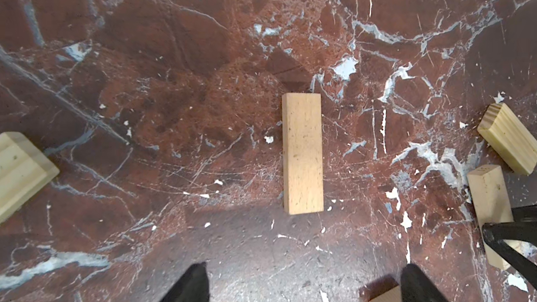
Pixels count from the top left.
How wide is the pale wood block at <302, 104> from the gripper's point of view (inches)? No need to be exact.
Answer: around 1 inch
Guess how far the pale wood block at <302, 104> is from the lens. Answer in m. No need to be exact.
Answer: around 0.20 meters
